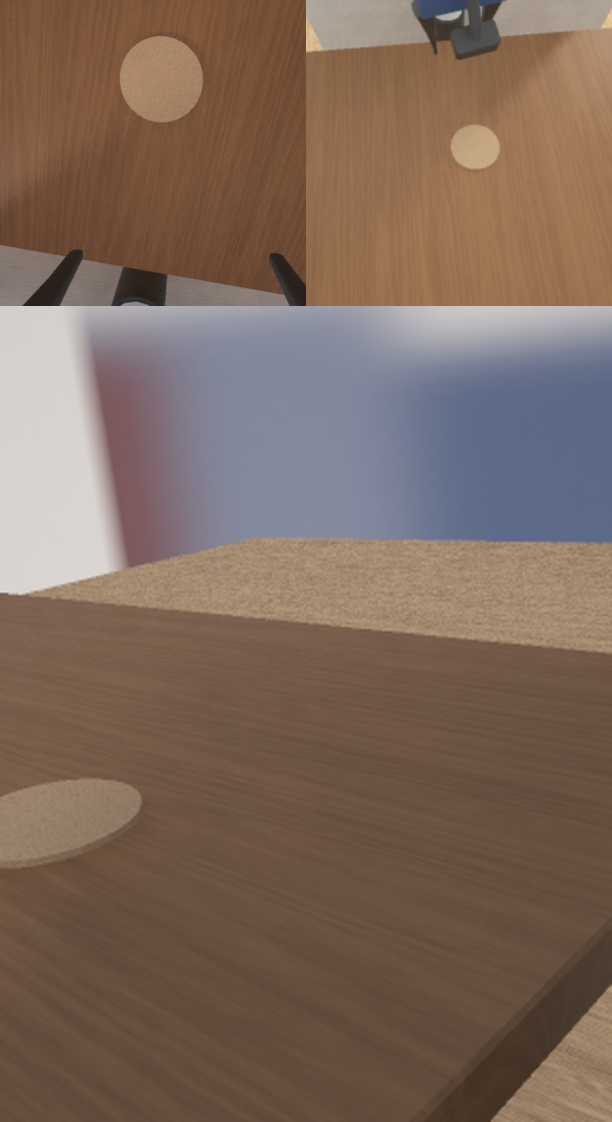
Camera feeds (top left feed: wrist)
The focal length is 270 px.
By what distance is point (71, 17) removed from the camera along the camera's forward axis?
328 millimetres

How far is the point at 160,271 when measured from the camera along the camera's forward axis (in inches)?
16.77

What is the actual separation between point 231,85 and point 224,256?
25.6 cm

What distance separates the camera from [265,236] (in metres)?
0.388

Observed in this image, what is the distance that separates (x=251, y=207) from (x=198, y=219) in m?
0.078

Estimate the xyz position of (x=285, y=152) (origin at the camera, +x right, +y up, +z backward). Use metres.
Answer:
(0.178, 0.001, -0.347)

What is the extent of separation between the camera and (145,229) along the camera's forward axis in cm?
40.6

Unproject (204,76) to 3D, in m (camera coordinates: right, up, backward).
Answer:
(0.065, 0.095, -0.330)

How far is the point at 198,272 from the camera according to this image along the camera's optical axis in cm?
41.9

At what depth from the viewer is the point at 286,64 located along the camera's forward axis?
1.031 feet

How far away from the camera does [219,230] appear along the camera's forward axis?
0.393 metres

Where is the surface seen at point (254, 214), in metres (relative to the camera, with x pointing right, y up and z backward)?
(0.148, -0.089, -0.379)

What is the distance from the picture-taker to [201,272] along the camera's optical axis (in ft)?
1.373

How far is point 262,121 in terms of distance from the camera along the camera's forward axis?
338 mm
